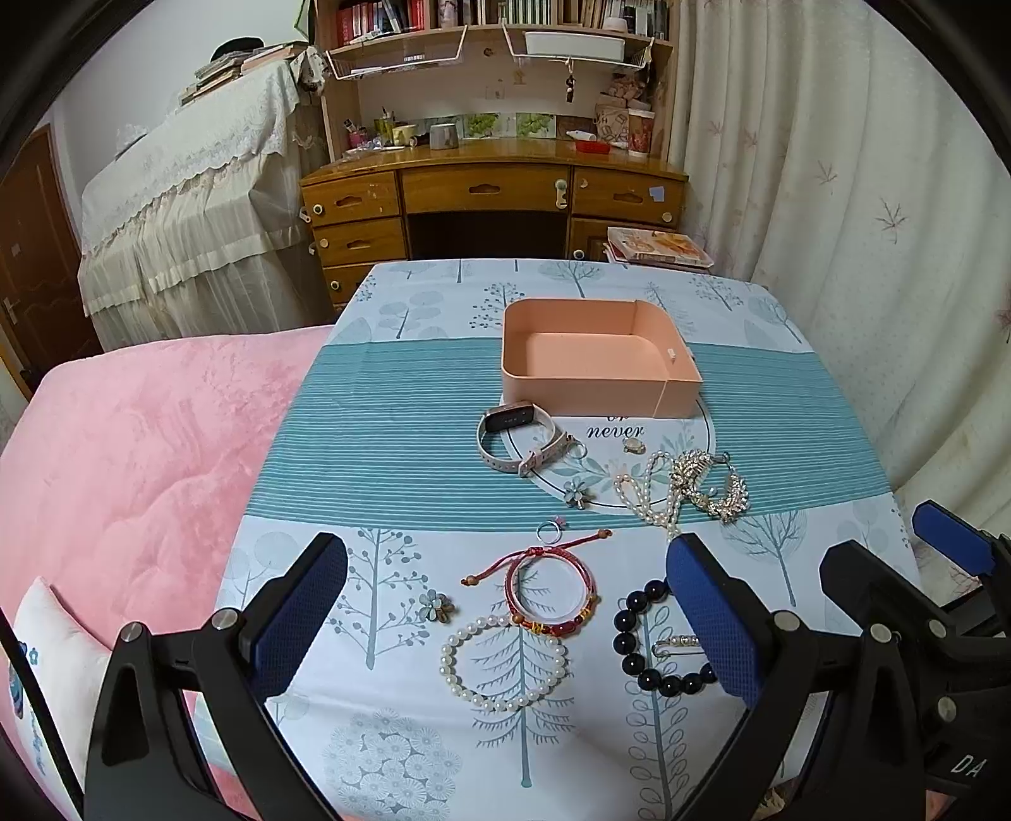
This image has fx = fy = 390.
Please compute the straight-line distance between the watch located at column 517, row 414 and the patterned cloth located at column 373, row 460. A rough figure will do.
13 cm
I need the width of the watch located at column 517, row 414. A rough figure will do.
6 cm
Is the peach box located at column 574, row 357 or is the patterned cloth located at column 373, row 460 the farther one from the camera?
the peach box
